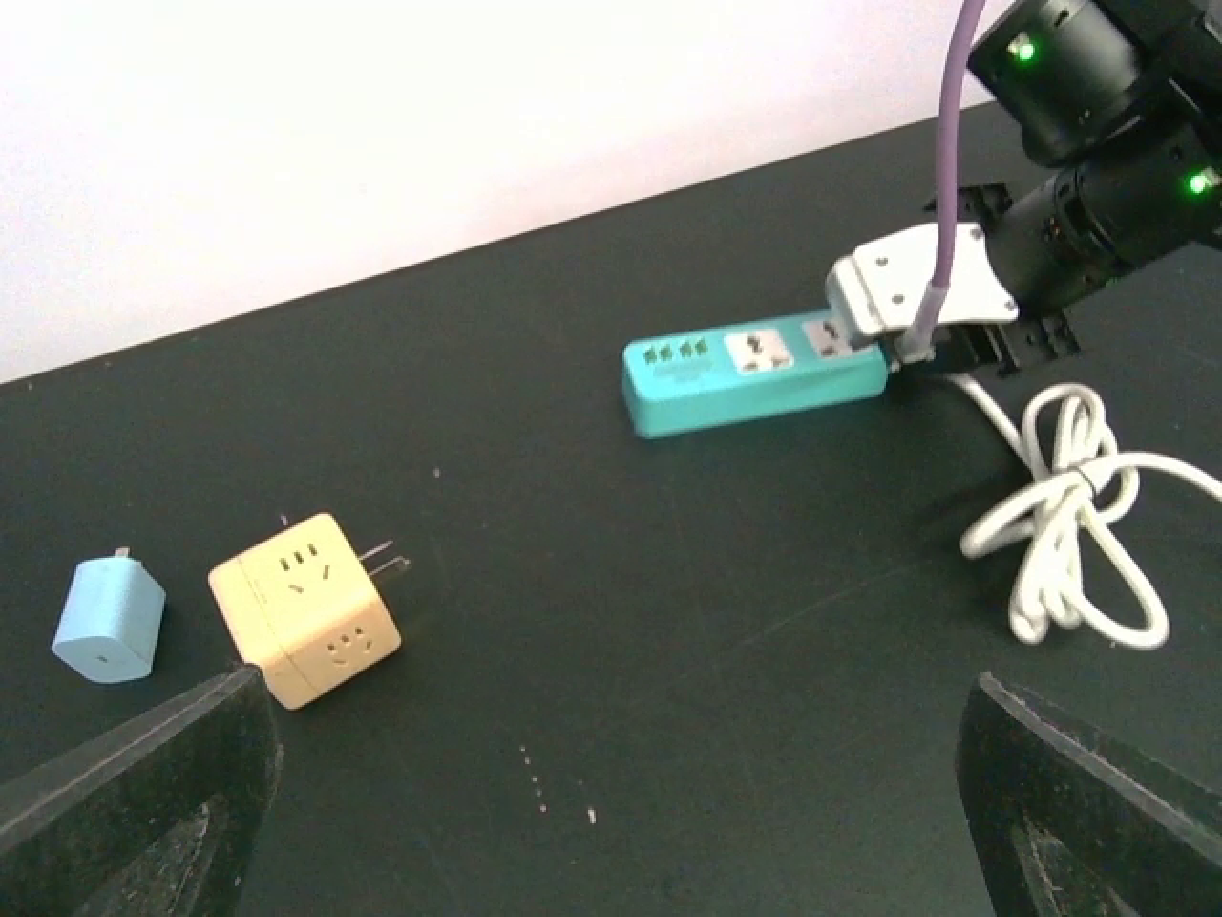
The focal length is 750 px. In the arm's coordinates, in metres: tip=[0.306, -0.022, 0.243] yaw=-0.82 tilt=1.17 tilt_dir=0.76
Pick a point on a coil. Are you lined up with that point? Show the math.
Coil: at (1070, 505)
Where the gripper would land if lowered straight down: below the picture
Gap right in the picture: about 0.211 m
Gap up in the picture: about 0.187 m
Picture right, in the arm's axes = (cos(yaw), sin(yaw)) = (cos(-0.82), sin(-0.82)) = (0.682, -0.731)
Picture up, in the arm's axes = (-sin(yaw), cos(yaw)) = (0.731, 0.682)
Move = gap right * picture right + gap up * picture up = 0.211 * (0.682, -0.731) + 0.187 * (0.731, 0.682) = (0.281, -0.027) m
Goal = tip + move = (0.306, -0.022) + (0.281, -0.027) = (0.587, -0.049) m
Length of the move = sqrt(0.281^2 + (-0.027)^2) = 0.282 m
Lined up (within 0.02 m)? 0.282 >= 0.02, so no
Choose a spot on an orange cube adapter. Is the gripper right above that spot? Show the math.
Orange cube adapter: at (308, 608)
Where the gripper would land if lowered straight down: below the picture
Gap right in the picture: about -0.134 m
Gap up in the picture: about 0.121 m
Picture right, in the arm's axes = (cos(yaw), sin(yaw)) = (cos(-0.82), sin(-0.82)) = (0.682, -0.731)
Picture up, in the arm's axes = (-sin(yaw), cos(yaw)) = (0.731, 0.682)
Move = gap right * picture right + gap up * picture up = -0.134 * (0.682, -0.731) + 0.121 * (0.731, 0.682) = (-0.003, 0.180) m
Goal = tip + move = (0.306, -0.022) + (-0.003, 0.180) = (0.303, 0.158) m
Length of the move = sqrt((-0.003)^2 + 0.180^2) = 0.180 m
Lined up (within 0.02 m)? 0.180 >= 0.02, so no
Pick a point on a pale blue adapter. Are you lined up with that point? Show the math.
Pale blue adapter: at (107, 616)
Where the gripper would land if lowered straight down: below the picture
Gap right in the picture: about -0.229 m
Gap up in the picture: about 0.124 m
Picture right, in the arm's axes = (cos(yaw), sin(yaw)) = (cos(-0.82), sin(-0.82)) = (0.682, -0.731)
Picture up, in the arm's axes = (-sin(yaw), cos(yaw)) = (0.731, 0.682)
Move = gap right * picture right + gap up * picture up = -0.229 * (0.682, -0.731) + 0.124 * (0.731, 0.682) = (-0.066, 0.252) m
Goal = tip + move = (0.306, -0.022) + (-0.066, 0.252) = (0.240, 0.230) m
Length of the move = sqrt((-0.066)^2 + 0.252^2) = 0.260 m
Lined up (within 0.02 m)? 0.260 >= 0.02, so no
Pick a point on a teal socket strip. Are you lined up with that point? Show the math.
Teal socket strip: at (745, 373)
Where the gripper would land if lowered straight down: below the picture
Gap right in the picture: about 0.065 m
Gap up in the picture: about 0.279 m
Picture right, in the arm's axes = (cos(yaw), sin(yaw)) = (cos(-0.82), sin(-0.82)) = (0.682, -0.731)
Picture up, in the arm's axes = (-sin(yaw), cos(yaw)) = (0.731, 0.682)
Move = gap right * picture right + gap up * picture up = 0.065 * (0.682, -0.731) + 0.279 * (0.731, 0.682) = (0.248, 0.143) m
Goal = tip + move = (0.306, -0.022) + (0.248, 0.143) = (0.554, 0.121) m
Length of the move = sqrt(0.248^2 + 0.143^2) = 0.286 m
Lined up (within 0.02 m)? 0.286 >= 0.02, so no
